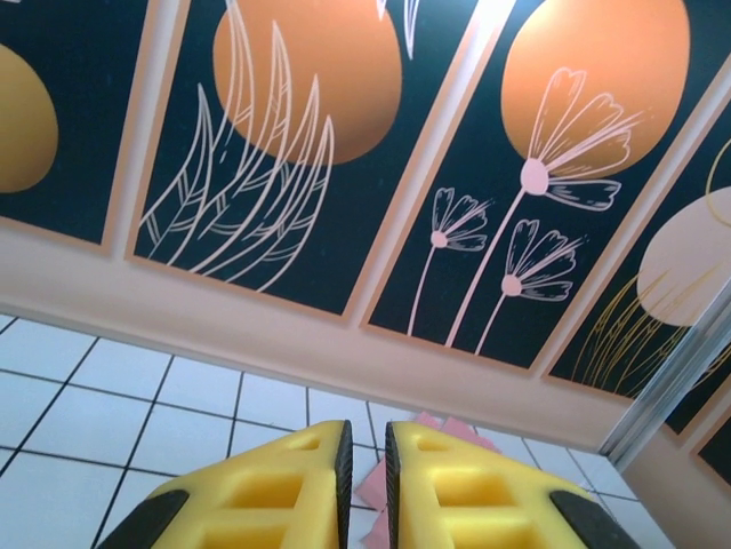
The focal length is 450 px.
The spot at pixel x=703, y=190 has a depth from the camera of 26.9 inches.
The spot at pixel x=366, y=225 has a depth from the camera of 25.2 inches.
The spot at pixel x=359, y=470 has a depth from the camera of 23.4 inches.
The spot at pixel x=711, y=69 has a depth from the camera of 23.9 inches.
The spot at pixel x=195, y=450 has a depth from the camera of 20.2 inches.
The spot at pixel x=198, y=500 has a depth from the camera of 2.4 inches.
